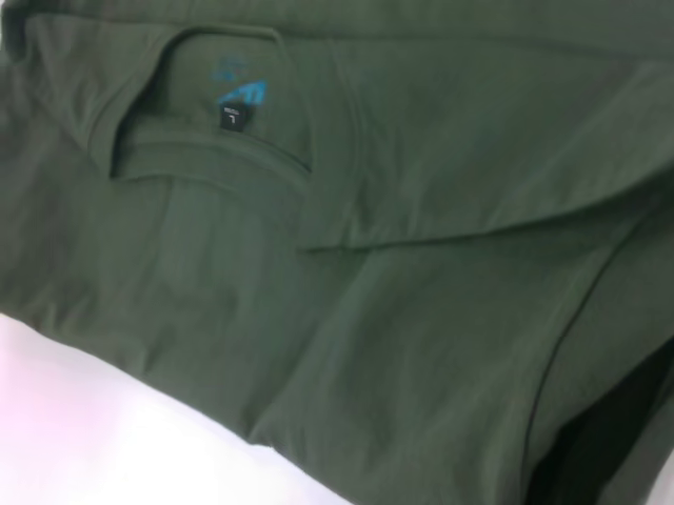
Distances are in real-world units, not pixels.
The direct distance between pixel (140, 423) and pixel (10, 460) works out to 12.9 cm.
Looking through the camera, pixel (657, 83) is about 22.7 cm away.
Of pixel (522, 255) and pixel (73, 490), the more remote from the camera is pixel (73, 490).
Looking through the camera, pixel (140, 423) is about 34.6 cm away.
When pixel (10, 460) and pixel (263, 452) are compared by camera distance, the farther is pixel (10, 460).
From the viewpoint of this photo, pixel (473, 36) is 27.3 cm away.
